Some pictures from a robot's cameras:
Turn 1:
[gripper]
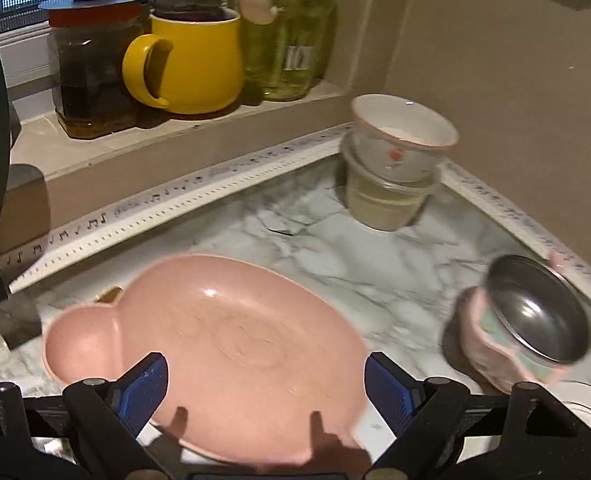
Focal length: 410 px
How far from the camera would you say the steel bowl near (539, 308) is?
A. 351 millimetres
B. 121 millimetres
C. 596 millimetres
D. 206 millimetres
A

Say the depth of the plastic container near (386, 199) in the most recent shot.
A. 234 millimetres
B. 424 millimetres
B

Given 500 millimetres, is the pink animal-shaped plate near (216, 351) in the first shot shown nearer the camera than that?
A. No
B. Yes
B

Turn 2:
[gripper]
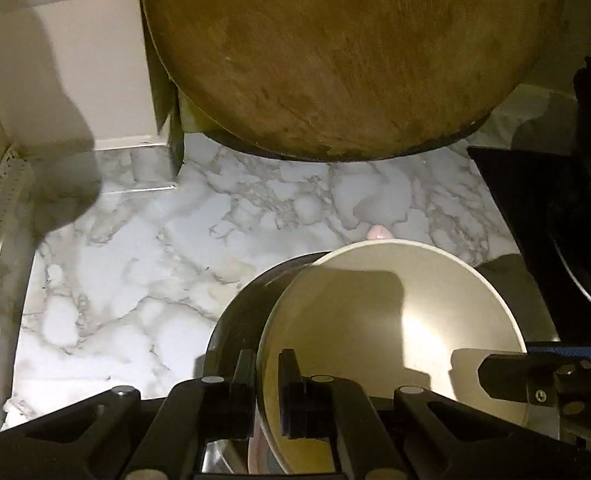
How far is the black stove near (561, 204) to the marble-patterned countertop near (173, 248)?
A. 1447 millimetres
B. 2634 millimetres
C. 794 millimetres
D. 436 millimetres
D

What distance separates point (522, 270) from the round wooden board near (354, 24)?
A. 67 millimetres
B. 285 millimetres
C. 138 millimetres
B

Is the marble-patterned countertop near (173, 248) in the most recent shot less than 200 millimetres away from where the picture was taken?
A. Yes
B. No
B

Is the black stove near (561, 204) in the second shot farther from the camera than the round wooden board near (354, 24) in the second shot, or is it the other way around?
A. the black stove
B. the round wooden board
A

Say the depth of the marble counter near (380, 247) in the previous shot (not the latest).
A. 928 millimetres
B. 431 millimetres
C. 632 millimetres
B

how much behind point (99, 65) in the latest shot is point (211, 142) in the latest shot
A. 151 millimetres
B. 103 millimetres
A

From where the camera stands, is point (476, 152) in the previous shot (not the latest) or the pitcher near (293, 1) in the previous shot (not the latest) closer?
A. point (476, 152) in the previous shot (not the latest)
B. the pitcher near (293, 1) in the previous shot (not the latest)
B

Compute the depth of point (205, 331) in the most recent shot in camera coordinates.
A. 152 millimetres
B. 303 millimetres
B

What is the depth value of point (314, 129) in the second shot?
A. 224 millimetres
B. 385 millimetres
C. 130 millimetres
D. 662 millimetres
B

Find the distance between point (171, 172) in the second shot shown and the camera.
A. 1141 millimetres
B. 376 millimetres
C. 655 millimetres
B

